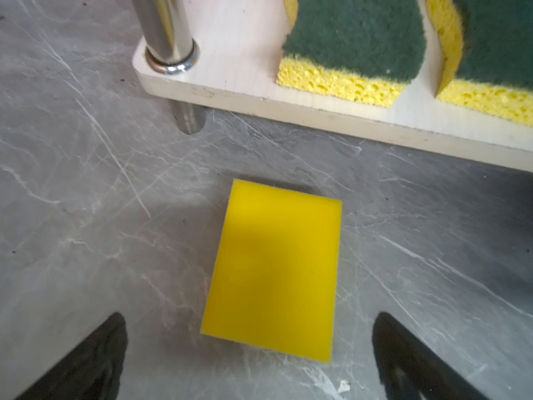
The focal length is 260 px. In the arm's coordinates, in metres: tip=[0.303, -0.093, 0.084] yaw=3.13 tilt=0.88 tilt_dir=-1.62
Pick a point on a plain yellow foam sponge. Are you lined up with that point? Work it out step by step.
Plain yellow foam sponge: pixel (271, 302)
Where the gripper would land if lowered straight down: (244, 322)
Error right in the picture ≈ 0.015 m
Error up in the picture ≈ 0.009 m
Picture right, in the arm's axes = (cos(yaw), sin(yaw)) = (cos(3.13), sin(3.13)) = (-1.000, 0.012)
Picture up, in the arm's axes = (-sin(yaw), cos(yaw)) = (-0.012, -1.000)
Move = error right × picture right + error up × picture up = 0.015 × (-1.000, 0.012) + 0.009 × (-0.012, -1.000) = (-0.015, -0.009) m
Goal = tip + move = (0.303, -0.093) + (-0.015, -0.009) = (0.288, -0.102) m
Distance to move = √((-0.015)² + (-0.009)²) = 0.017 m
Lined up (within 0.02 m)? 0.017 < 0.02, so yes
